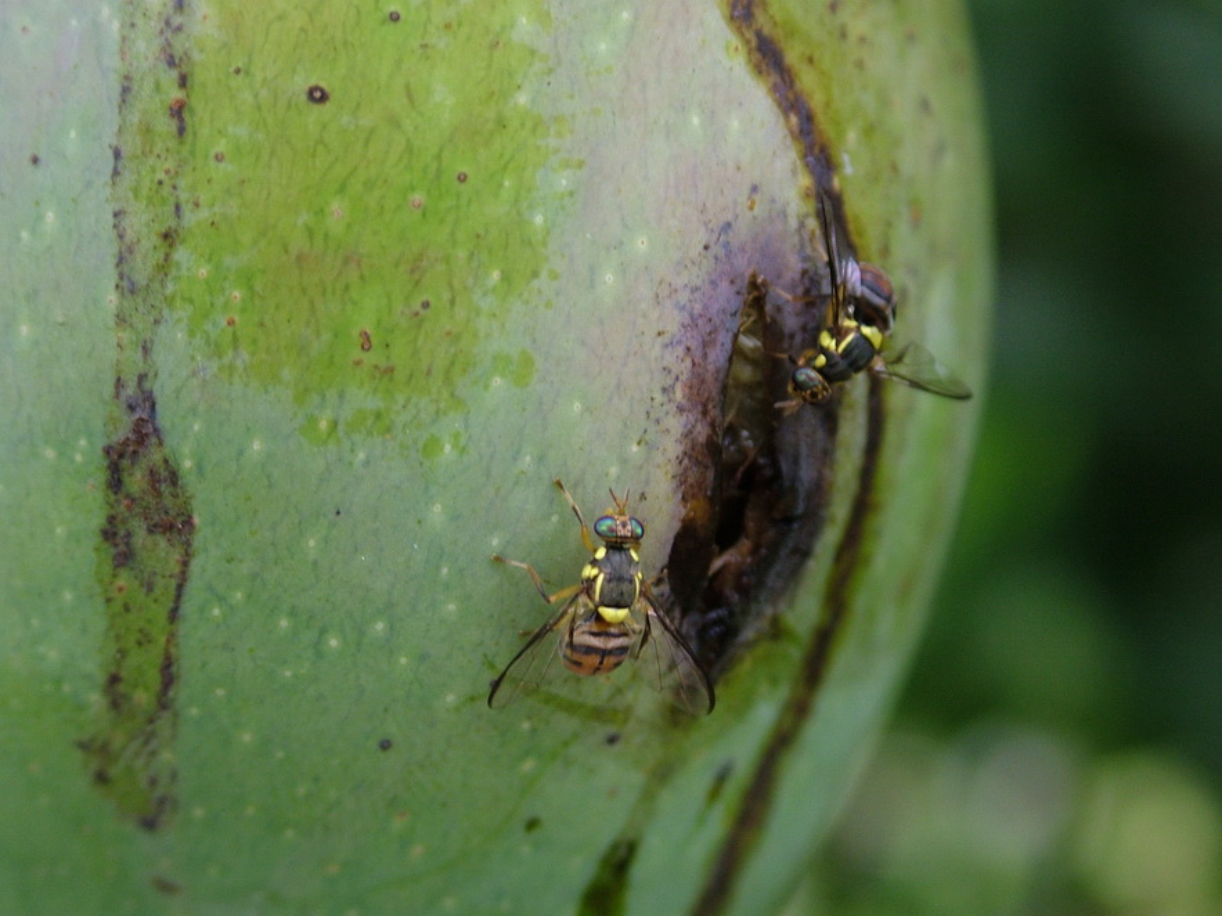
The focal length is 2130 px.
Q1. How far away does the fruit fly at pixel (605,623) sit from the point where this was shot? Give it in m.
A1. 0.091m or so.

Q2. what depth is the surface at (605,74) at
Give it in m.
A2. It's roughly 0.087m from the lens.

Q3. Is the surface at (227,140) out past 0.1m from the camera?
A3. Nope

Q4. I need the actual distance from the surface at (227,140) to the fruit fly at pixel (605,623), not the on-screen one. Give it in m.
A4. About 0.025m.

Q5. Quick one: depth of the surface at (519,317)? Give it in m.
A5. 0.087m from the camera.

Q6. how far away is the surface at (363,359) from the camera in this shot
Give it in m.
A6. 0.086m from the camera.

